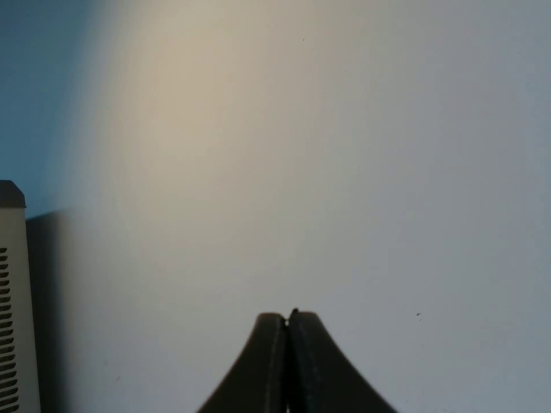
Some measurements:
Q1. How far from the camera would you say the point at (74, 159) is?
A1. 110.3 cm

